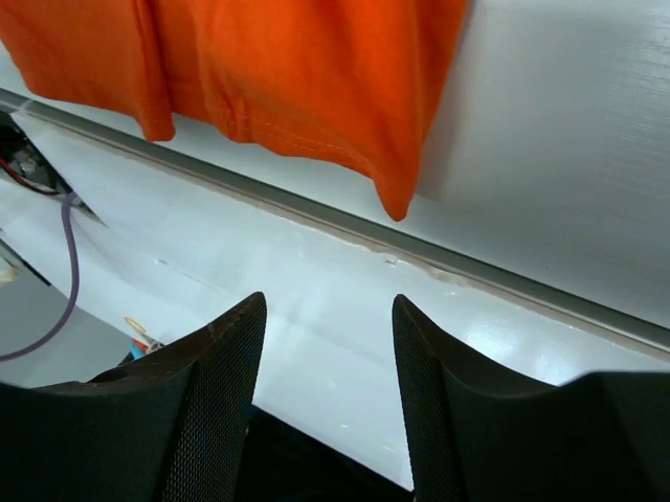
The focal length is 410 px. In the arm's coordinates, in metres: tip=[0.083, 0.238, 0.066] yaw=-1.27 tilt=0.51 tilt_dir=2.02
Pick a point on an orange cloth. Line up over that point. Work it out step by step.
Orange cloth: pixel (336, 81)
Where the gripper would land: (392, 203)
Offset right in the image: about -0.015 m
Offset up in the image: about 0.064 m
Image right, in the arm's axes = (cos(yaw), sin(yaw)) = (cos(-1.27), sin(-1.27)) = (0.296, -0.955)
Image up, in the arm's axes = (-sin(yaw), cos(yaw)) = (0.955, 0.296)
Move = offset right * image right + offset up * image up = -0.015 * (0.296, -0.955) + 0.064 * (0.955, 0.296) = (0.057, 0.033) m
New position = tip + move = (0.083, 0.238) + (0.057, 0.033) = (0.140, 0.271) m
Distance to move = sqrt(0.057^2 + 0.033^2) = 0.066 m
Lined up to begin with (within 0.02 m)? 0.066 >= 0.02, so no
